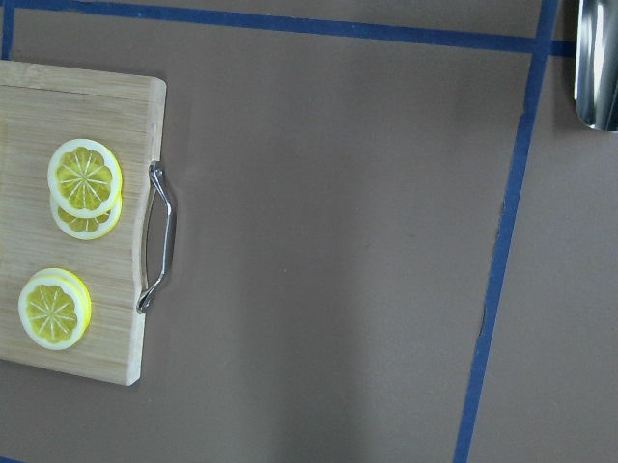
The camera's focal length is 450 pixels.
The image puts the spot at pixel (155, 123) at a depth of 333 mm.
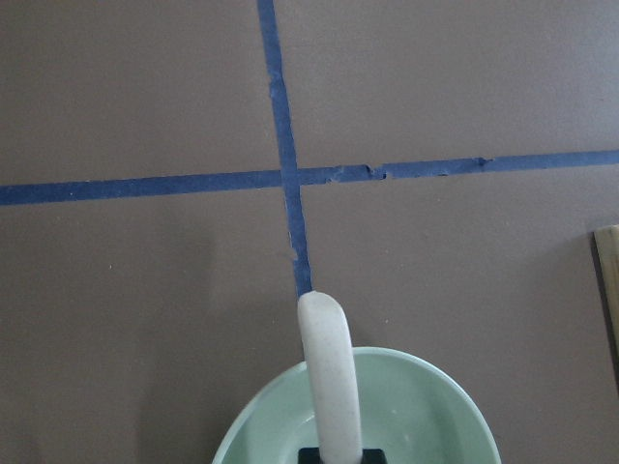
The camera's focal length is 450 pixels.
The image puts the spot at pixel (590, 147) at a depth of 313 mm.
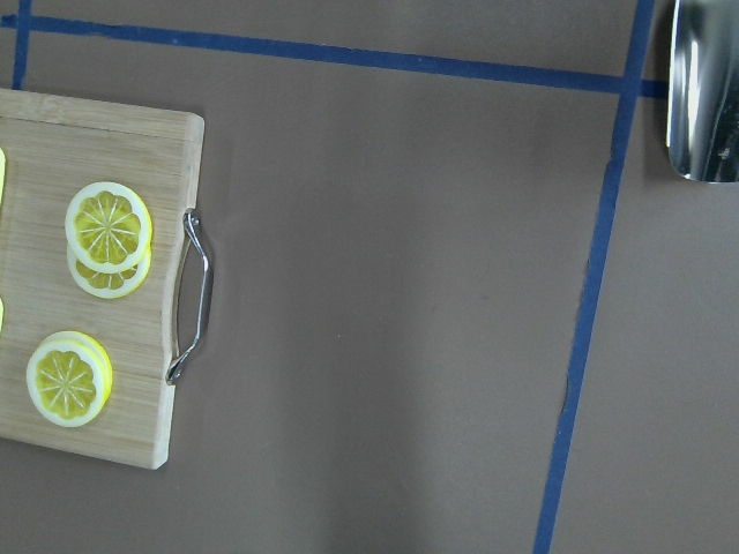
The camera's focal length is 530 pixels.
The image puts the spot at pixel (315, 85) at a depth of 343 mm.
